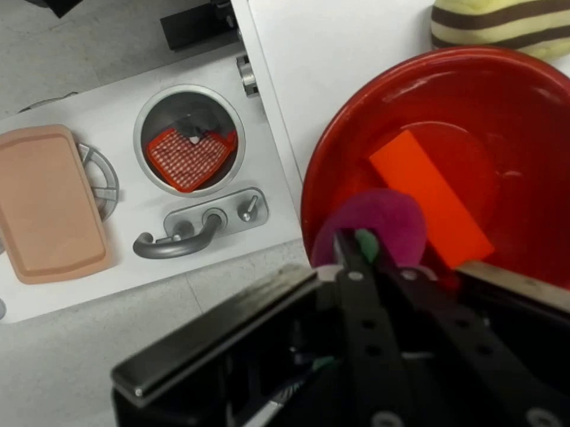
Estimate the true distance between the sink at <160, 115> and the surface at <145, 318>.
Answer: 71.3 centimeters.
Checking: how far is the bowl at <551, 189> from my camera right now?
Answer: 23.7 centimeters.
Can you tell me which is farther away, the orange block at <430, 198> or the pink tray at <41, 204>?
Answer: The pink tray.
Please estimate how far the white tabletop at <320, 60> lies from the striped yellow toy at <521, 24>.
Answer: 10.2 centimeters.
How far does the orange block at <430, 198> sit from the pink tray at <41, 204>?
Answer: 57.8 centimeters.
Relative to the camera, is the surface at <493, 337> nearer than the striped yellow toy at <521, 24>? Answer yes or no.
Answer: Yes.
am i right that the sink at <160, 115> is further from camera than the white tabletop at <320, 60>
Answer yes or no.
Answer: Yes.
